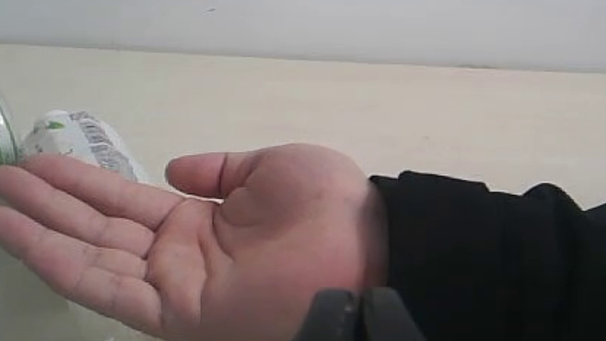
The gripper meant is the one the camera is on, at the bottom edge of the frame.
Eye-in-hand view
The palm: still ahead of the fingertips after they advance 20 cm in the direction they face? True or false?
False.
Relative to the TCP, is the palm off to the right? True or false?
False.
